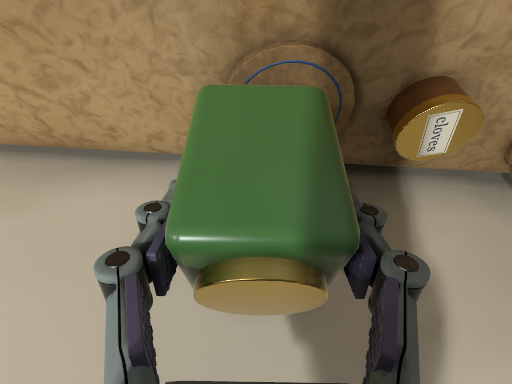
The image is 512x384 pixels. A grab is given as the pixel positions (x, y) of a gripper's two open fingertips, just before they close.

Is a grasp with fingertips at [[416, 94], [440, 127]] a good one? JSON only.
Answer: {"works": false, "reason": "too_narrow"}

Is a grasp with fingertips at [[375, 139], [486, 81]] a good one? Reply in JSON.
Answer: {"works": true}

